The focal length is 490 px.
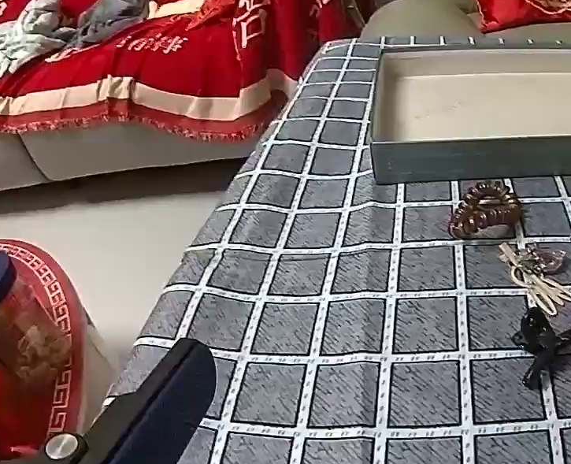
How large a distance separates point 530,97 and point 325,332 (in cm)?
32.0

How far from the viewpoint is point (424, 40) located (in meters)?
0.581

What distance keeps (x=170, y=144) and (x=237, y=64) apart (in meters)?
0.304

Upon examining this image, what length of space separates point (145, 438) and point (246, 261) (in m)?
0.234

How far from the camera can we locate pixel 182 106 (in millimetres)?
1136

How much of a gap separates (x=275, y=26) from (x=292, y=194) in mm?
742

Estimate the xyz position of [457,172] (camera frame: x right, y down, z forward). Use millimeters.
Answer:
(124, -43, 333)

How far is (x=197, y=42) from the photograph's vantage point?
3.629 feet

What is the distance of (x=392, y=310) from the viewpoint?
0.260m

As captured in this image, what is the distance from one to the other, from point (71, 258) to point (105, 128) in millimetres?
388

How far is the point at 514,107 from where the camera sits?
0.400 m

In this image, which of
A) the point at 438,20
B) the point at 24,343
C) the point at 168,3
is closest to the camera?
the point at 24,343

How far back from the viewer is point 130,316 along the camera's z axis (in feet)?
3.662

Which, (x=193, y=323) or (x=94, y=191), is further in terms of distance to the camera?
(x=94, y=191)

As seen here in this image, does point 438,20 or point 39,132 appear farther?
point 39,132

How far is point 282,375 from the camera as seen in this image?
246mm

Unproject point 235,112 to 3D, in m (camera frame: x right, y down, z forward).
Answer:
(-0.122, -0.269, 1.091)

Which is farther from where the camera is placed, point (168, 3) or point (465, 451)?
point (168, 3)

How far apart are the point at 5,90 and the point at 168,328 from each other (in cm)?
136.8

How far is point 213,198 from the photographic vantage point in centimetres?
139.5

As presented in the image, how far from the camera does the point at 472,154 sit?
0.320 meters

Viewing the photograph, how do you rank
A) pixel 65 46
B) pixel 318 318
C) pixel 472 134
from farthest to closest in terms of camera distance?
pixel 65 46 → pixel 472 134 → pixel 318 318

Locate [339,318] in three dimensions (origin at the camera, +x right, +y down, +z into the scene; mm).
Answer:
(29, 48, 265)
